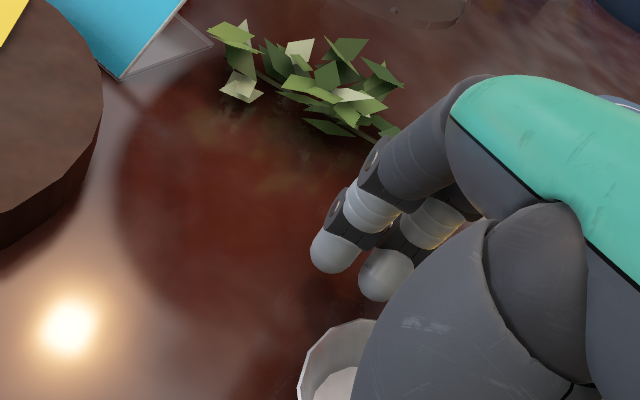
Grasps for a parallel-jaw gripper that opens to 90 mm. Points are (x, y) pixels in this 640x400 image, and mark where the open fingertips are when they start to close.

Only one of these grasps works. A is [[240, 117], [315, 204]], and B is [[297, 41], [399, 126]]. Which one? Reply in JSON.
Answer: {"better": "B", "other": "misses"}

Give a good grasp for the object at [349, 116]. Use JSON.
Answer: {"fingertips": [[276, 42], [394, 128]]}

